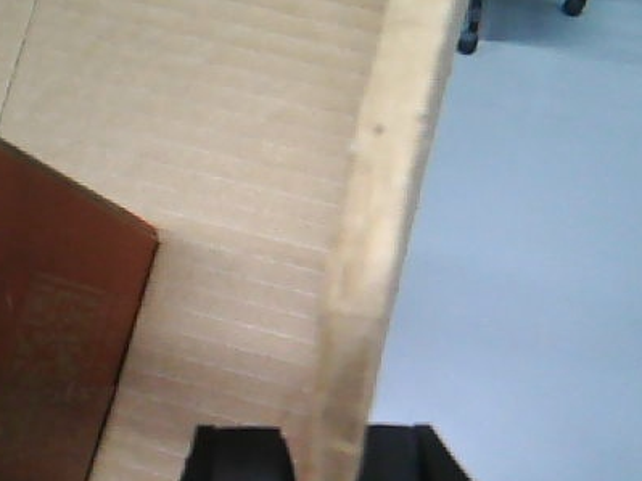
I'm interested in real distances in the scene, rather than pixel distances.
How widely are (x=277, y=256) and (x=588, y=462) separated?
3.513 ft

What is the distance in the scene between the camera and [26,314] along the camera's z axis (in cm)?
21.3

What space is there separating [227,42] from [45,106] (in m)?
0.070

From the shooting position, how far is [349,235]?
87mm

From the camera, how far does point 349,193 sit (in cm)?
8.6

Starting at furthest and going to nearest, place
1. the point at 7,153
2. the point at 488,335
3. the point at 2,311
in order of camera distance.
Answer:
the point at 488,335 → the point at 2,311 → the point at 7,153

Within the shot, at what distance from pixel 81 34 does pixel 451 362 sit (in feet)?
3.175

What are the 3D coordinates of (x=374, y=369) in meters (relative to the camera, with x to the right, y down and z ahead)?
(0.006, 0.014, 0.085)

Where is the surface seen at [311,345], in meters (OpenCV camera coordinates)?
(-0.003, 0.035, 0.267)

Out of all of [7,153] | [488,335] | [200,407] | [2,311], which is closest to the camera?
[7,153]

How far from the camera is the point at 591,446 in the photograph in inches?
47.45

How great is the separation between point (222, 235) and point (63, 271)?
0.217 feet

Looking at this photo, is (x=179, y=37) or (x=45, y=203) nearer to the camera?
(x=45, y=203)

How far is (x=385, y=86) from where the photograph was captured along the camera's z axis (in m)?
0.088

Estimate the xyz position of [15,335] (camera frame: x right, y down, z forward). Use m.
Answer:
(-0.080, 0.025, 0.209)

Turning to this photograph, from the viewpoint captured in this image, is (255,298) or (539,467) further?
(539,467)

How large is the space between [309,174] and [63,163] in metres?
0.084

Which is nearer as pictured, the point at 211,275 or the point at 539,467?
the point at 211,275

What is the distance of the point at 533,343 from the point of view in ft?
4.013

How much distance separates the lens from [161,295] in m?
0.273

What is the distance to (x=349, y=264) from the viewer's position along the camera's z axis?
8.6 centimetres

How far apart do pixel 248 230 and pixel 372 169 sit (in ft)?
0.631

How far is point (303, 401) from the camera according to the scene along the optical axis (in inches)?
10.40
